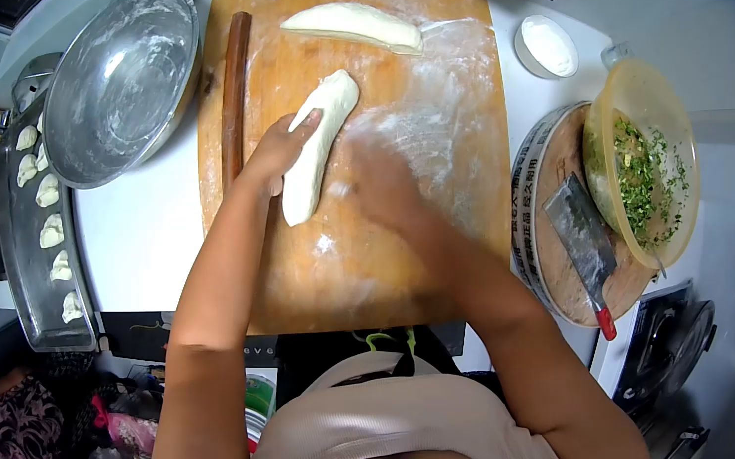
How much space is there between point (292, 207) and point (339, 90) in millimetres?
169

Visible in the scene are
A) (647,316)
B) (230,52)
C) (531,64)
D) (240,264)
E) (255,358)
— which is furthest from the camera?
(255,358)

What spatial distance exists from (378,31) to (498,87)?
0.726 feet

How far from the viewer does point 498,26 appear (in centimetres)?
45.8

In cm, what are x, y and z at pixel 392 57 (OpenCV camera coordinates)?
(3.9, -27.6, 43.0)

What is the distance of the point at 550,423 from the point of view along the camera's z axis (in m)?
0.170

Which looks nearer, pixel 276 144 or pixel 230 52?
pixel 276 144

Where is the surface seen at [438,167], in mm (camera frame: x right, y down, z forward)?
(108, -97, 455)

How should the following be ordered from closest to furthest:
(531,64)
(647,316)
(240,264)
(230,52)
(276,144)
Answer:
1. (240,264)
2. (276,144)
3. (230,52)
4. (531,64)
5. (647,316)

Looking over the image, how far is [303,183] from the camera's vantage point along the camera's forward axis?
0.376 metres

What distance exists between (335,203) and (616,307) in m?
0.601

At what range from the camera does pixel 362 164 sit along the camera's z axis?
0.423m

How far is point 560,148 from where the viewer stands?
410 millimetres

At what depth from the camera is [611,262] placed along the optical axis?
436 mm

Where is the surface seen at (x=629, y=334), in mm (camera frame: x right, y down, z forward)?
(749, 273, 588)

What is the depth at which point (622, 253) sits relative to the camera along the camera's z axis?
451 millimetres

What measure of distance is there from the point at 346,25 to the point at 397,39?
77mm

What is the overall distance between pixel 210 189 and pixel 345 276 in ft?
0.825

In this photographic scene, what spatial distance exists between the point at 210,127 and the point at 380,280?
36.1 cm

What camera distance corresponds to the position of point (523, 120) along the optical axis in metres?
0.481

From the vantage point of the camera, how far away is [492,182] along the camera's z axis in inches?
18.37

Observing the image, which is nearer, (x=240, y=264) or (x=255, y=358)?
(x=240, y=264)

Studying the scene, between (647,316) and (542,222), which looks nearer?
(542,222)
